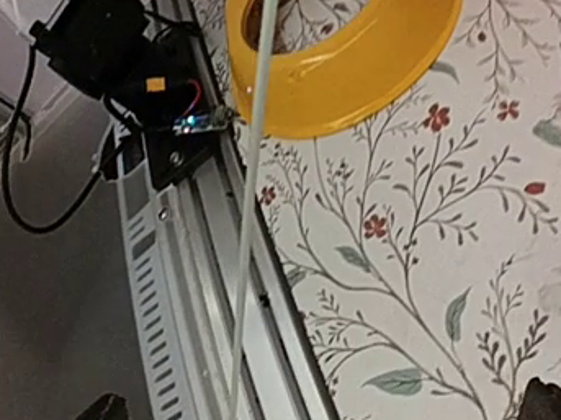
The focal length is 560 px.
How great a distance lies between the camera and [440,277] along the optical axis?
0.939ft

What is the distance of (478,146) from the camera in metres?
0.302

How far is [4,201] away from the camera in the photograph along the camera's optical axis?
26.35 inches

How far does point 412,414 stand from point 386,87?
203mm

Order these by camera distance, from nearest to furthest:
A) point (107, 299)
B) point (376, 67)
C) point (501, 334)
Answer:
point (501, 334)
point (376, 67)
point (107, 299)

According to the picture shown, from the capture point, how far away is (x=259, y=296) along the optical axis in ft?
1.171

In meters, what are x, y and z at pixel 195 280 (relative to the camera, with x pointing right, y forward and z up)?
(-0.060, 0.391, -0.050)

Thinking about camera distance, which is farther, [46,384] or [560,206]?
[46,384]

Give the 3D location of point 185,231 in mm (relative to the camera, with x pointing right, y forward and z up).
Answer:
(-72, 420, -17)

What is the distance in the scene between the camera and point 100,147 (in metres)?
0.558

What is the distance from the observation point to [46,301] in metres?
0.506

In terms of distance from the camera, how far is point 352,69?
0.350 meters

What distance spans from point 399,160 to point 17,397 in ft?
1.353

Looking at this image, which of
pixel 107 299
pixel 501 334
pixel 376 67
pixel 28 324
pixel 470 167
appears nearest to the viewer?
pixel 501 334

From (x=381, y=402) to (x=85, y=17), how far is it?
0.342 metres

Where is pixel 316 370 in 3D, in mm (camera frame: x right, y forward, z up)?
(19, 309, -91)

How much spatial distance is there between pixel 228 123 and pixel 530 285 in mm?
274

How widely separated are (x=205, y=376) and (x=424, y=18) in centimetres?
27.4

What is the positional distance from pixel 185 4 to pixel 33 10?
239 millimetres

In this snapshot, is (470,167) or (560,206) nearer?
(560,206)

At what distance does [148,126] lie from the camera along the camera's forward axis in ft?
1.554

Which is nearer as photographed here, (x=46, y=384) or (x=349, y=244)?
(x=349, y=244)

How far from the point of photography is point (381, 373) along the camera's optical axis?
0.932 feet
